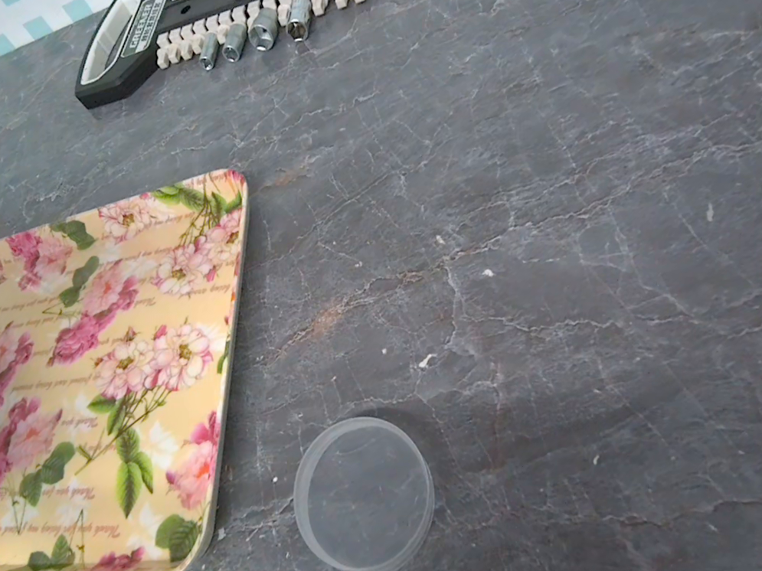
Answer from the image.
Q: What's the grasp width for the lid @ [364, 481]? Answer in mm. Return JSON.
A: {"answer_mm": 56}
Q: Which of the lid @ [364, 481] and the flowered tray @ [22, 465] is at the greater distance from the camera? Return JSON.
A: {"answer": "flowered tray"}
